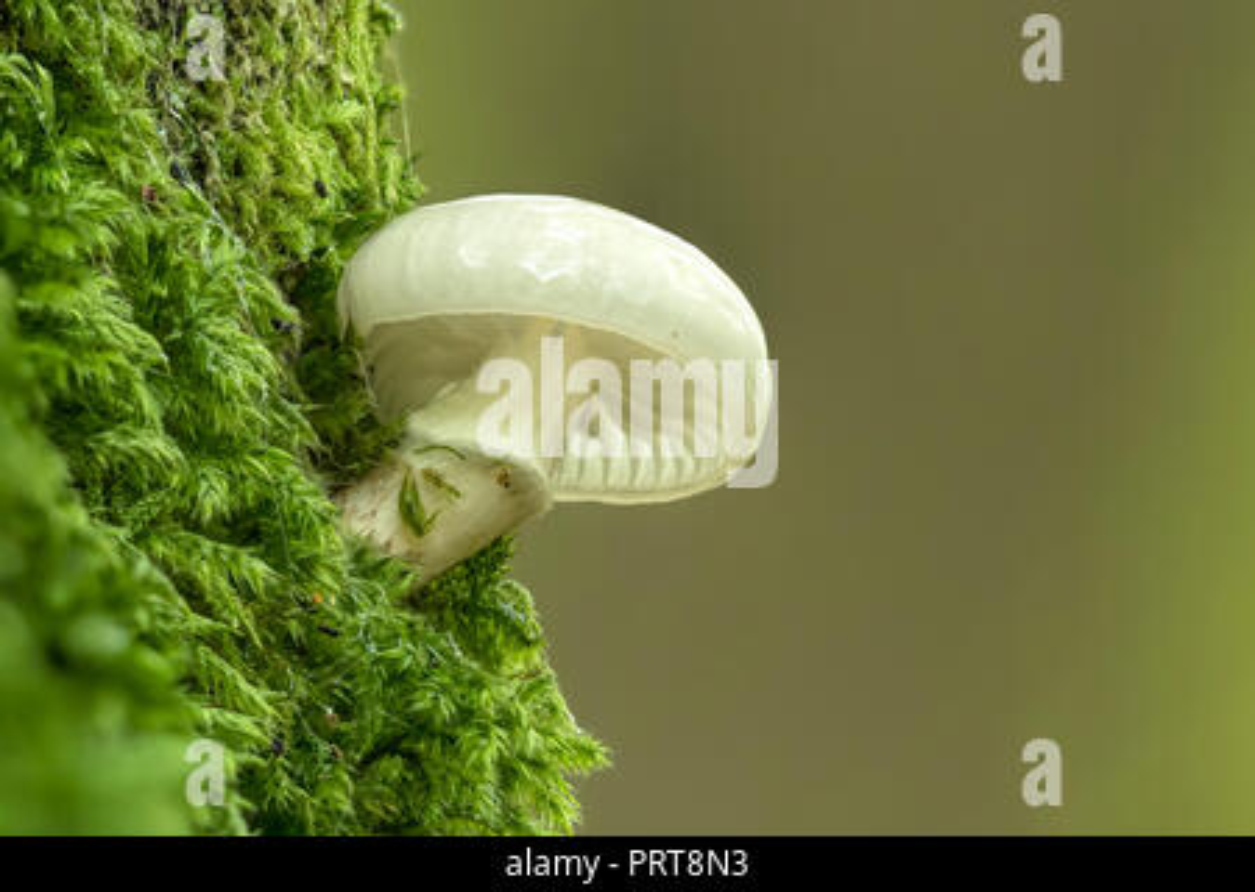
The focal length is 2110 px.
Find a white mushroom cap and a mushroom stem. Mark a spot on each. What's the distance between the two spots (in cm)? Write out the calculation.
White mushroom cap: pixel (522, 302), depth ≈ 18.5 cm
Mushroom stem: pixel (442, 491), depth ≈ 19.4 cm
Gap across the image ≈ 1.9 cm
Depth gap = 19.4 − 18.5 = 0.9 cm
Straight-line distance = √(gap across the image² + depth gap²) = √(1.9² + 0.9²) = 2.1 cm
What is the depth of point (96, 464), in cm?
15.7
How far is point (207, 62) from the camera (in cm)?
19.0
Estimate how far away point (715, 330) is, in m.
0.189
